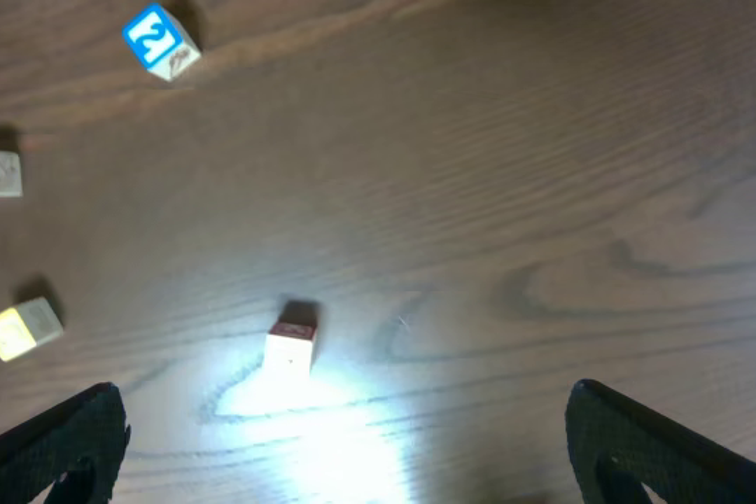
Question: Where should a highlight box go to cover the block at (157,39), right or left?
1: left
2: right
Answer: 1

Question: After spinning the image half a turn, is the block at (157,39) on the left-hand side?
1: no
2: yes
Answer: 1

